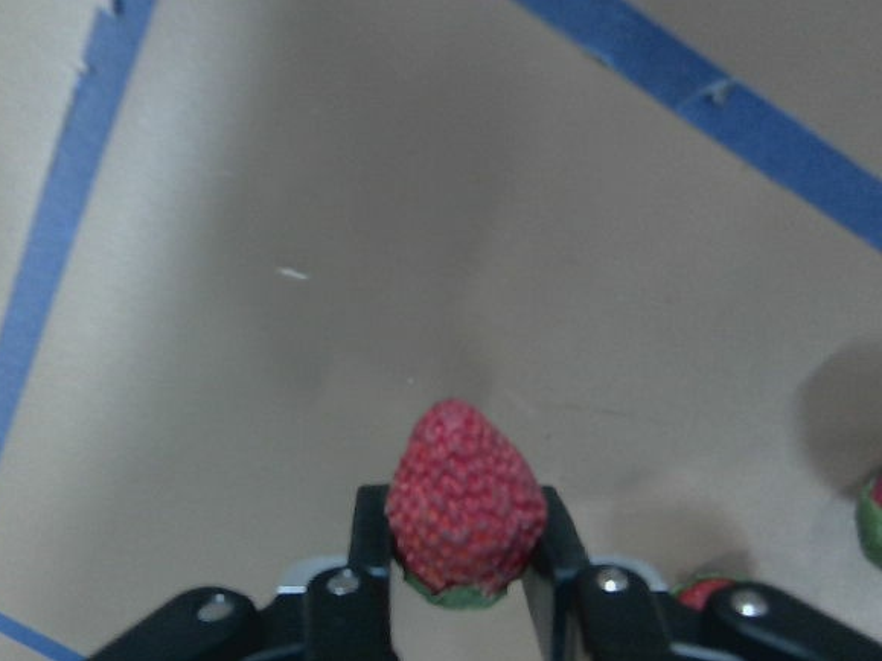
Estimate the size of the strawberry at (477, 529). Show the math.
True size ≈ 3.2 cm
Edges: (403, 455), (520, 572)
Size in the image = √((520 − 403)² + (572 − 455)²) = 165 px
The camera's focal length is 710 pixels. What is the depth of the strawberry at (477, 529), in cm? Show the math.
Distance from the camera = focal length × true size / size in the image = 710 × 3.2 / 165 = 13.8 cm
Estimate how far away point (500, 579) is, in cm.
13.2
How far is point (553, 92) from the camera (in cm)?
13.0
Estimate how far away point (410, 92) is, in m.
0.134
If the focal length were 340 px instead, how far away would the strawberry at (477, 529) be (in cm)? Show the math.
Distance from the camera = focal length × true size / size in the image = 340 × 3.2 / 165 = 6.6 cm
